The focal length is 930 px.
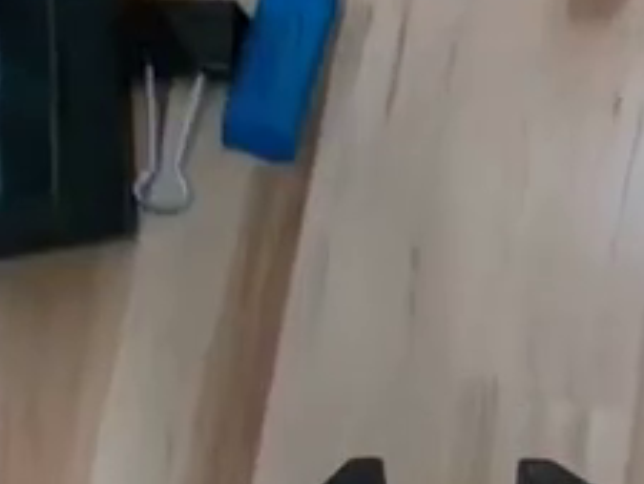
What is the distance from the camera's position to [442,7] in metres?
0.25

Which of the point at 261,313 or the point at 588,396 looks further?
the point at 261,313

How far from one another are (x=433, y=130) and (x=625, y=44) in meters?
0.05

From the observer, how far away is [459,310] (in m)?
0.23

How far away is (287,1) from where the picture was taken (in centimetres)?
25.1

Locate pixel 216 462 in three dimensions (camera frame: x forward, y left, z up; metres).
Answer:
(0.233, 0.027, -0.056)

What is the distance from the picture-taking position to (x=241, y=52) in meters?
0.25

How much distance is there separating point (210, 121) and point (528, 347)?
4.14 inches

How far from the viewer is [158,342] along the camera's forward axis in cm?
24.6

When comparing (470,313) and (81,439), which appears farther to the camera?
(81,439)

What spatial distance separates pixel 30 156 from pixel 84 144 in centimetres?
2.1

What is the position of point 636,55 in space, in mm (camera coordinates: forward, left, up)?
(229, -78, 45)

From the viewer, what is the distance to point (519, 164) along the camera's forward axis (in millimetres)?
230

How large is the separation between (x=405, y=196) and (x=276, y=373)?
0.06m

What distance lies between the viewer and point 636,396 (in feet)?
0.68

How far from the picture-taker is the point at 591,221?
0.22 meters

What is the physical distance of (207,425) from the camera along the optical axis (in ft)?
0.78

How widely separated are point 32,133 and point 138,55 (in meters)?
0.04

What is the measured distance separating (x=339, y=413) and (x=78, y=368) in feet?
0.24

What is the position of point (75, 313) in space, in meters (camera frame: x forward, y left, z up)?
(0.255, 0.066, -0.020)

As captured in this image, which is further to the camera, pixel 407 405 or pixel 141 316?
pixel 141 316
